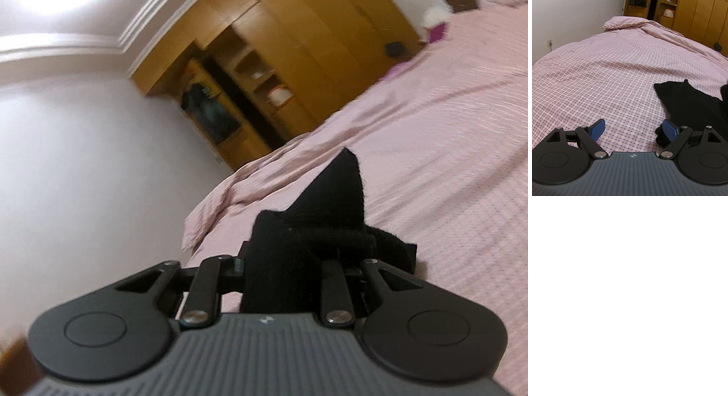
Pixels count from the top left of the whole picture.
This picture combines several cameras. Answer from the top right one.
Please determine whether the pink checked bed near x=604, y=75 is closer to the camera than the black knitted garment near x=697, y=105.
no

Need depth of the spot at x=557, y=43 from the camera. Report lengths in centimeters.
roughly 125.2 cm

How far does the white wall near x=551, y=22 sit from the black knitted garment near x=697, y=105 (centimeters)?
roughly 173.3 cm

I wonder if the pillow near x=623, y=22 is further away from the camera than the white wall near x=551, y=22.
no

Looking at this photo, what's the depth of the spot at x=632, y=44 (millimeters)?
roughly 553 mm

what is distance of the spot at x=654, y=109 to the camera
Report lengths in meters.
roughly 0.253 m

